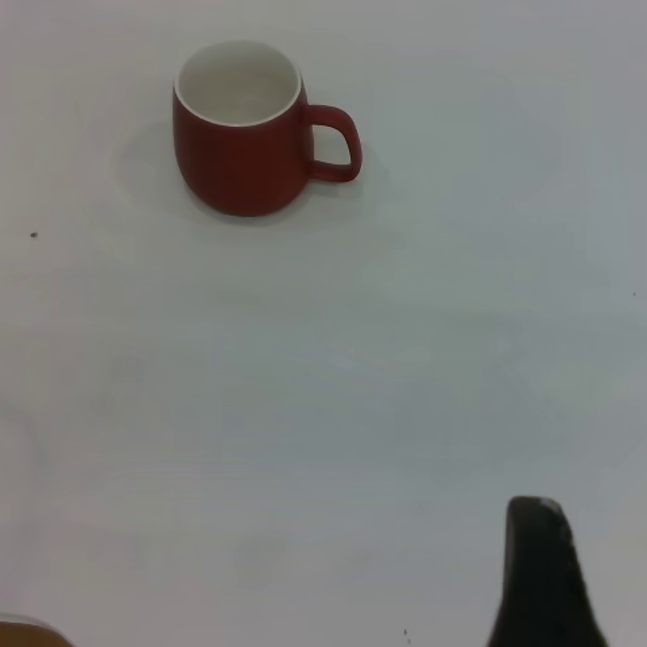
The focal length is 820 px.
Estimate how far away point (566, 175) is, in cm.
61.2
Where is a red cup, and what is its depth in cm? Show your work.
Location: (220, 162)
Edge pixels: (225, 42), (289, 203)
Size in pixels = √((289 − 225)² + (203 − 42)²) = 173 px
Physical size ≈ 11.1 cm
Distance from the camera = focal length × physical size / size in pixels = 820 × 11.1 / 173 = 52.6 cm
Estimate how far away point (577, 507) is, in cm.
48.2
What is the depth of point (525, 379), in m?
0.52
